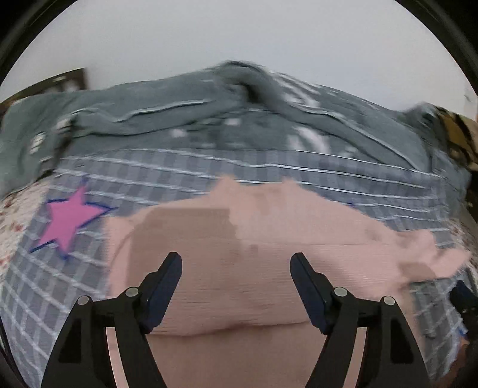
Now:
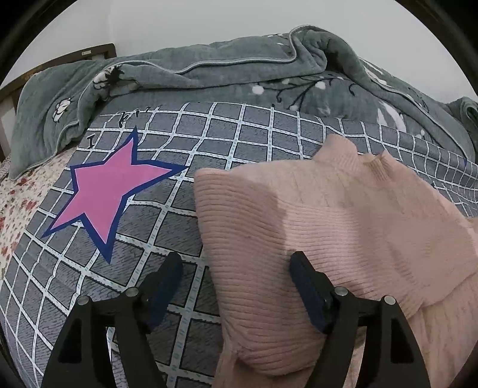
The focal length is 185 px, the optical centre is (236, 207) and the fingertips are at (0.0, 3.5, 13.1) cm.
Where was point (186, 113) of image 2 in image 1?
[120, 162]
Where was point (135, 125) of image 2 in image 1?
[85, 170]
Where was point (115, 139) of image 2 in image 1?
[73, 182]
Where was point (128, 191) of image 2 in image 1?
[83, 223]
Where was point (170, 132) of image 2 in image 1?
[108, 178]
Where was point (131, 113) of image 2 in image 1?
[83, 159]
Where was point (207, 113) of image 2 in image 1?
[135, 161]
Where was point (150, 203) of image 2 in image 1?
[97, 234]
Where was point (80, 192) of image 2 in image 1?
[54, 221]
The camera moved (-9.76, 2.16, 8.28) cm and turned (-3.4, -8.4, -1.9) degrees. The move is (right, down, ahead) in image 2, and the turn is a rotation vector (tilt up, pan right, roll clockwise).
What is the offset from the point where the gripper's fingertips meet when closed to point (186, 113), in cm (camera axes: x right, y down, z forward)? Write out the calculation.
Match in image 1: (120, 162)
Lens distortion: significant, but it mostly cancels in the depth
With the camera's turn undone = (120, 162) rotated by (3.4, 8.4, 1.9) degrees = (155, 151)
Shift in y = 151 - 113 = 38 px
Pixels from centre = 151 - 207 = -56 px
Depth = (focal length * move down - pixels from centre * move ahead) / shift = (185 * 2.16 - (-56) * 8.28) / 38 = (399.6 - (-463.68)) / 38 = 863.28 / 38 = 22.7 cm
Right of the camera: about -7.0 cm
Down from the camera: about -13.1 cm
From the fingertips = (right, down, depth) - fingertips = (-7.0, -13.1, 22.7) - (0.0, 3.5, 13.1) = (-7.0, -16.6, 9.6) cm
Between the fingers? no
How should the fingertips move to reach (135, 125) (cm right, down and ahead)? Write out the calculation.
Match in image 1: (85, 170)
Lens distortion: too large to triangulate
Estimated depth: about 22.1 cm
Right of the camera: about -14.8 cm
Down from the camera: about -12.1 cm
From the fingertips = (right, down, depth) - fingertips = (-14.8, -12.1, 22.1) - (0.0, 3.5, 13.1) = (-14.8, -15.6, 9.0) cm
Between the fingers? no
